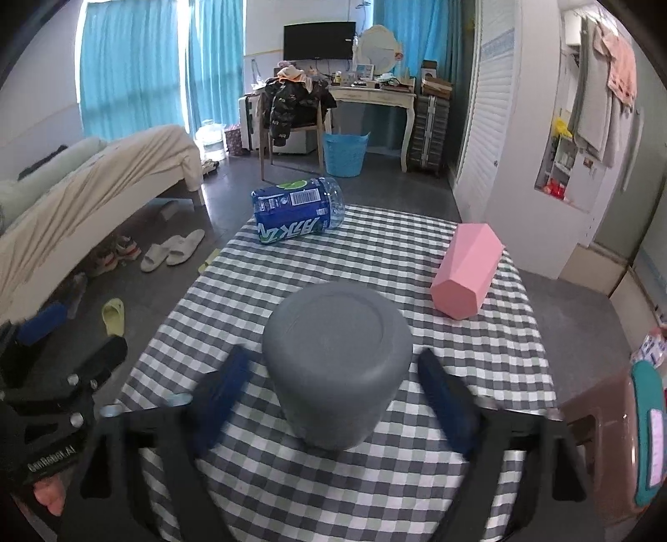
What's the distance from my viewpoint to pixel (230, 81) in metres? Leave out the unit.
2.230

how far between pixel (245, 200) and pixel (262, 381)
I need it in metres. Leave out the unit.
1.564

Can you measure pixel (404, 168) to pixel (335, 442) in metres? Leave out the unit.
2.239

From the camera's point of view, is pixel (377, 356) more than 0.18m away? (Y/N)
N

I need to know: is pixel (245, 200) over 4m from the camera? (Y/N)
N

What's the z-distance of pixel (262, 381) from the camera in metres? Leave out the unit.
0.188

